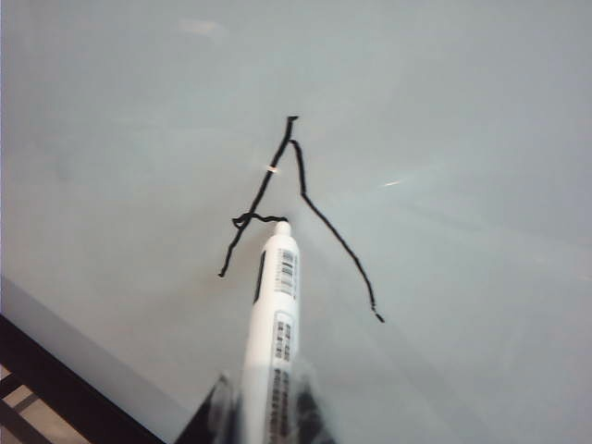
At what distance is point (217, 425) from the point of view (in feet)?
0.261
